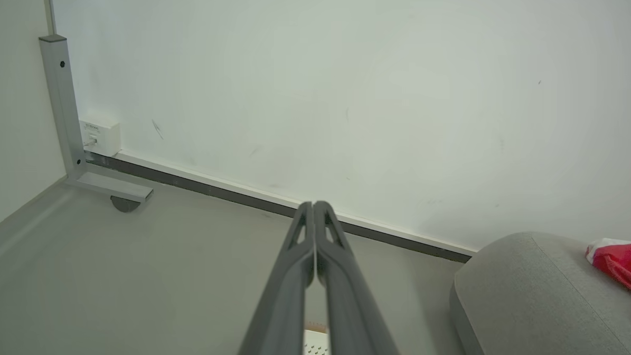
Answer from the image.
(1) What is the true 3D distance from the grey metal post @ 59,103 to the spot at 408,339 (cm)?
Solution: 92.5 centimeters.
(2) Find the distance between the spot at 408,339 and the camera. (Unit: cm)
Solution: 60.8 centimeters.
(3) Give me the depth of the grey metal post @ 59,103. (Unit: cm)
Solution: 48.0 centimeters.
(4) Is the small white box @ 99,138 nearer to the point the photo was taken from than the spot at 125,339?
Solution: No.
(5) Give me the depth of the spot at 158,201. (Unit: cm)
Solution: 70.6 centimeters.
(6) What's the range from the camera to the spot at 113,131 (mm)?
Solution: 656 millimeters.
